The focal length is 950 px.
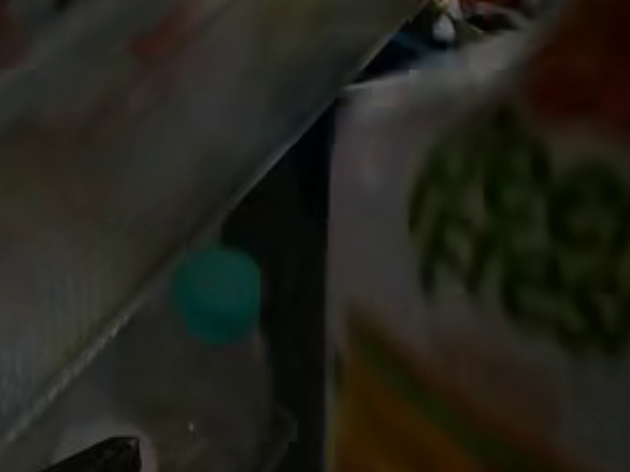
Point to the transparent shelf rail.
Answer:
(54,98)

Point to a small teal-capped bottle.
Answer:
(201, 384)

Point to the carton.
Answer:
(545,398)

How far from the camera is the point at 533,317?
0.453 feet

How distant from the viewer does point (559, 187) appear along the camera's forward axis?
0.127 metres

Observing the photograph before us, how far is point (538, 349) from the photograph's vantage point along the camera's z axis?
13.9 cm

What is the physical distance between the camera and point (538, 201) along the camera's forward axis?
0.427 ft

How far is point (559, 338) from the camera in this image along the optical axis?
0.136 meters
